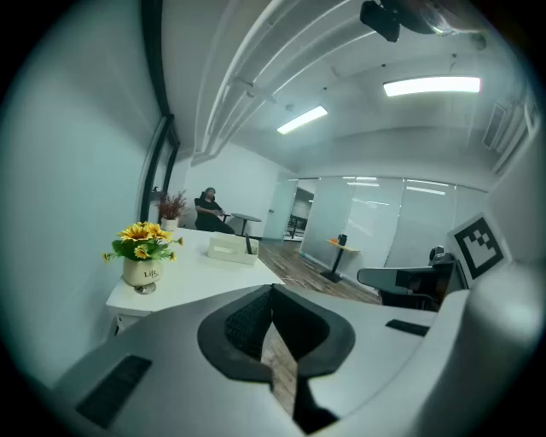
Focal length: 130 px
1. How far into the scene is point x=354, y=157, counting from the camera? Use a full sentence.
The scene depth at point x=354, y=157 is 8.8 ft.
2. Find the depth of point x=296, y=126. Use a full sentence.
The image puts point x=296, y=126 at a depth of 7.6 ft.
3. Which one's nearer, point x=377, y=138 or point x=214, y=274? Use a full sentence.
The nearer to the camera, of point x=377, y=138 and point x=214, y=274, is point x=214, y=274.
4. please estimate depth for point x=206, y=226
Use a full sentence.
Point x=206, y=226 has a depth from the camera of 7.2 ft.
